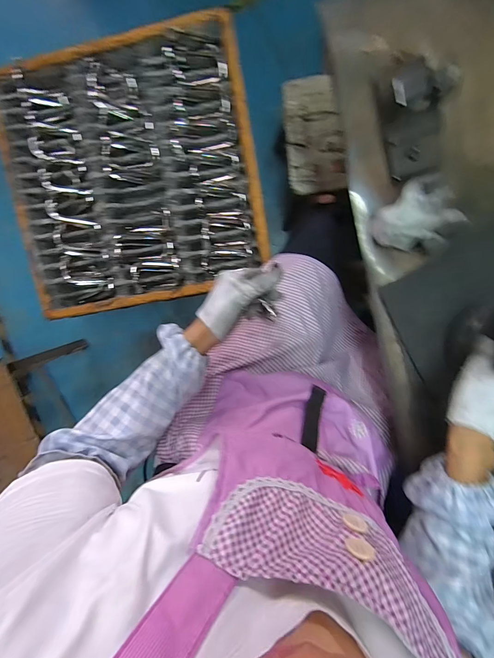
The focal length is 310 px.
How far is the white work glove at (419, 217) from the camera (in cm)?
37.6
